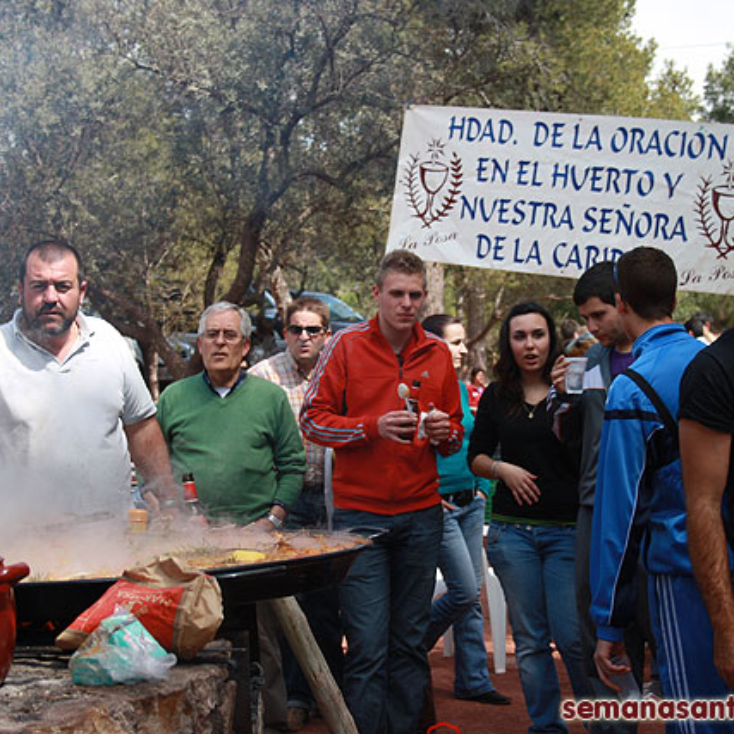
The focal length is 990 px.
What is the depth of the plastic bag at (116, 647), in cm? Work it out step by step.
Edges: (69, 660), (176, 660)
Physical size ≈ 26.7 cm
Apparent size = 176 - 69 = 107 px
Distance from the camera = focal length · physical size / apparent size = 990 · 26.7 / 107 = 247.0 cm
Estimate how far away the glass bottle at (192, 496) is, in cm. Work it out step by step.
Edges: (186, 472), (195, 515)
Physical size ≈ 18.2 cm
Apparent size = √((195 - 186)² + (515 - 472)²) = 44 px
Distance from the camera = focal length · physical size / apparent size = 990 · 18.2 / 44 = 409.5 cm
